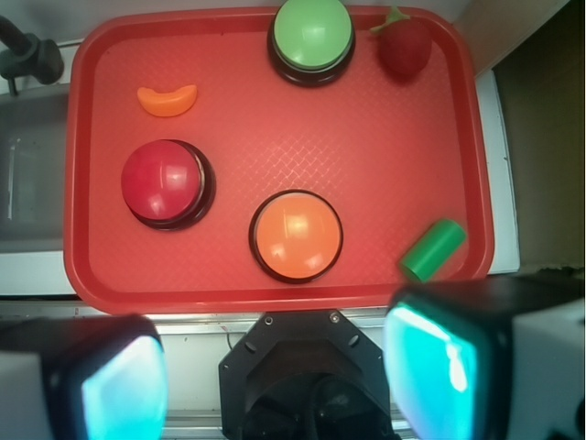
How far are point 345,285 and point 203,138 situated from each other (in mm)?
198

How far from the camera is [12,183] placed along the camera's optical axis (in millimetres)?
296

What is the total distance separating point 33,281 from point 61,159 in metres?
0.129

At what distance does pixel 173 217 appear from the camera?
10.32 inches

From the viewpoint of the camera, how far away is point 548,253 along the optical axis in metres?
0.271

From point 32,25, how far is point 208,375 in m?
0.415

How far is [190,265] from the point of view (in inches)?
11.30

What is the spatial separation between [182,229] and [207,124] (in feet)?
0.349

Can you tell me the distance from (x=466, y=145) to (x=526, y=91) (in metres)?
0.084

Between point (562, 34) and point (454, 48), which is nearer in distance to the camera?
point (562, 34)

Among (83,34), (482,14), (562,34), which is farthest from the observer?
(83,34)

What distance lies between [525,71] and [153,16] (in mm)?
382

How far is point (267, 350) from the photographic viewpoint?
10.34 inches

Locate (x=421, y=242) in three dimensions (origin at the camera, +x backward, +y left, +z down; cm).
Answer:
(-28.1, -13.5, 1.7)

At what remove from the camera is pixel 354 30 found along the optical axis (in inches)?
12.16

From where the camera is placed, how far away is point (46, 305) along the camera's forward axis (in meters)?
0.289

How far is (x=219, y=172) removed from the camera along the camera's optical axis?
294 mm

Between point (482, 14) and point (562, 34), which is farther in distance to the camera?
point (482, 14)

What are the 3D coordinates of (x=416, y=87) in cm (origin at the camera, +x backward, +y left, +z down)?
(-30.4, -14.3, -14.2)

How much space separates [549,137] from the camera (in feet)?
0.850

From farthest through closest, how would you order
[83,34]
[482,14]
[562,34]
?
[83,34] → [482,14] → [562,34]

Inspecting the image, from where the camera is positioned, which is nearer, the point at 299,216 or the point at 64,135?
the point at 299,216

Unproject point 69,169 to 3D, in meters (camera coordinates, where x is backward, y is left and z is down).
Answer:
(-0.278, 0.200, -0.053)
